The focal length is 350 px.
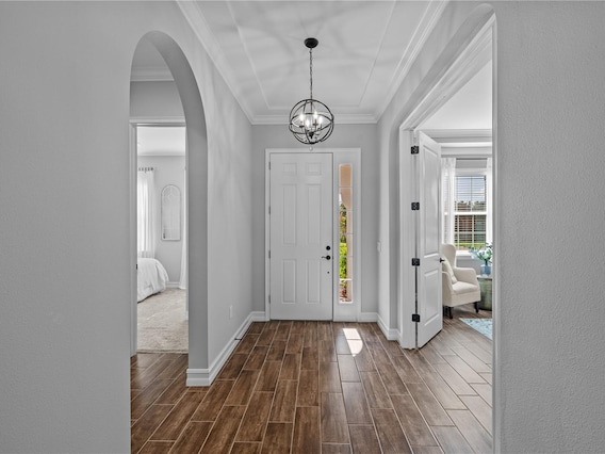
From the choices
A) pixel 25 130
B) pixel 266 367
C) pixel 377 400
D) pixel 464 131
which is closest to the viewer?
pixel 25 130

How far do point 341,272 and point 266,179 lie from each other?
156 centimetres

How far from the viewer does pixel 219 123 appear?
3.17m

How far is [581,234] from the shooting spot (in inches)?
41.8

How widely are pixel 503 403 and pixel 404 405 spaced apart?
1.05 metres

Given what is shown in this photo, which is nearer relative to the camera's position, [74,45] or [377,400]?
[74,45]

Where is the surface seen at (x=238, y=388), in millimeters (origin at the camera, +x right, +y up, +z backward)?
(-497, -1250, -2731)

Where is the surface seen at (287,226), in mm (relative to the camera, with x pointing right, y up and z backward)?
(-200, 7, -4629)

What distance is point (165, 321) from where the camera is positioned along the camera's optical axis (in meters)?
4.63

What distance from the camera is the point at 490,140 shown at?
5.29 meters

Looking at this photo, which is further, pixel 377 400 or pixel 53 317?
pixel 377 400

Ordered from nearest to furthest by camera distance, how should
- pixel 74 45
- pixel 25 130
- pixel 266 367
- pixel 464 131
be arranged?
pixel 25 130 → pixel 74 45 → pixel 266 367 → pixel 464 131

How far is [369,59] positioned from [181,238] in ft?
18.4

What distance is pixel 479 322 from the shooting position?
15.1 feet

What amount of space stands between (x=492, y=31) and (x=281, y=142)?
126 inches

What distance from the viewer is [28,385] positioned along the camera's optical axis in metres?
1.10

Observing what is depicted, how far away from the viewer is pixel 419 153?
3632 millimetres

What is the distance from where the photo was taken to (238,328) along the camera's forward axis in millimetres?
3875

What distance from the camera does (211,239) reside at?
2.92m

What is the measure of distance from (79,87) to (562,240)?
1779 mm

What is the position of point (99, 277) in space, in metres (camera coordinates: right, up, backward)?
(-0.83, -0.21, -1.45)

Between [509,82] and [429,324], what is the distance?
296 centimetres

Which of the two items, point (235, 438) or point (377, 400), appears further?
point (377, 400)
